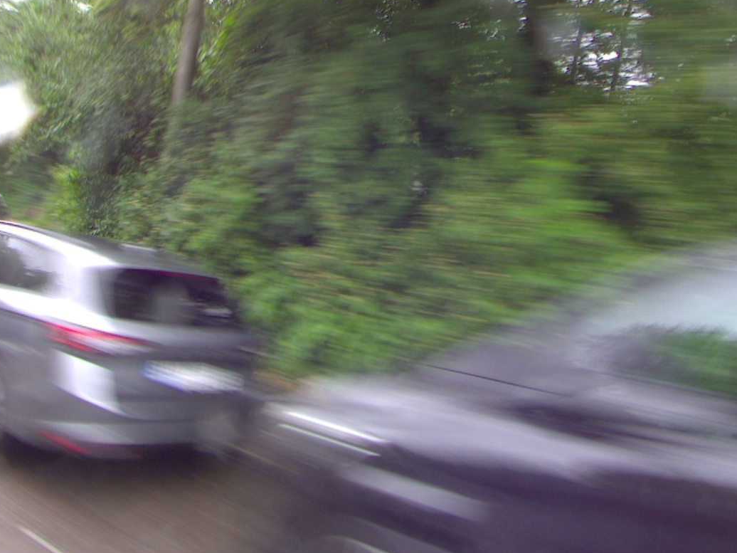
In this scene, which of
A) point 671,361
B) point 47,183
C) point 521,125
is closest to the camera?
point 671,361

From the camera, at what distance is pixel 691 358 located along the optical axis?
2.28 metres

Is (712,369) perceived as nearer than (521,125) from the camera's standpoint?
Yes

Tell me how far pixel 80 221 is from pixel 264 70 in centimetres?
666

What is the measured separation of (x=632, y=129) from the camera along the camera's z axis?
7303 millimetres

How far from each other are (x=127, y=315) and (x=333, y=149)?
411 centimetres

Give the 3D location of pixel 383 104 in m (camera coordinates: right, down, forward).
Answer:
(0.16, -1.90, 8.05)

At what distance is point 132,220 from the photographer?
10783 mm

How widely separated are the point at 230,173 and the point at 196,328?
241 inches

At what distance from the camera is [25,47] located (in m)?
13.6

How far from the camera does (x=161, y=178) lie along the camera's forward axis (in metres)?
11.2

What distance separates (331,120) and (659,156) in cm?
342

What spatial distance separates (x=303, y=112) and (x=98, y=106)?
3.83 m

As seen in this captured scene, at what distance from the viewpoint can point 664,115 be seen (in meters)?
6.05

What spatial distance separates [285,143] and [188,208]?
2.43 meters

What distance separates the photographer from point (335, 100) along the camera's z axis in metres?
7.87

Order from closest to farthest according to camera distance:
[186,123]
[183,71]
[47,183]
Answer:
[186,123], [183,71], [47,183]

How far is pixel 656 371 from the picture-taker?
2367mm

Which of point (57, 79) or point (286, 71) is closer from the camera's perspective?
point (286, 71)

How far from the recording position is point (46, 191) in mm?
38932

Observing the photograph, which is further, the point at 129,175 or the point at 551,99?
the point at 129,175

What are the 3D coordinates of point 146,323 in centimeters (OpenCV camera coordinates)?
(-133, 27, 411)

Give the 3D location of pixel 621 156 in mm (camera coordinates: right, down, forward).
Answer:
(2253, -1039, 6414)
